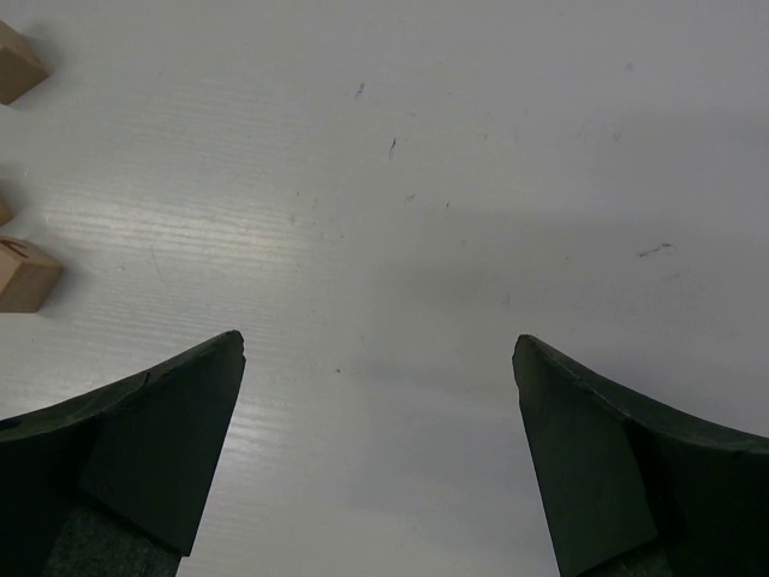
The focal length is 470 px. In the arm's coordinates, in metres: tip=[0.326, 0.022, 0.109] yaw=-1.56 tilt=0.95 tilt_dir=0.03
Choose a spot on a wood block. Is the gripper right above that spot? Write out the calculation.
Wood block: pixel (30, 273)
Where the gripper would land: (390, 334)
Offset right in the picture ≈ -0.178 m
Offset up in the picture ≈ 0.031 m
Picture right, in the arm's axes = (cos(yaw), sin(yaw)) = (cos(-1.56), sin(-1.56)) = (0.011, -1.000)
Picture up, in the arm's axes = (-sin(yaw), cos(yaw)) = (1.000, 0.011)
Move = offset right · picture right + offset up · picture up = -0.178 · (0.011, -1.000) + 0.031 · (1.000, 0.011) = (0.029, 0.178) m
New position = tip + move = (0.326, 0.022) + (0.029, 0.178) = (0.355, 0.200) m
Distance to move = √(0.029² + 0.178²) = 0.180 m
Lined up (within 0.02 m)? 0.180 ≥ 0.02, so no
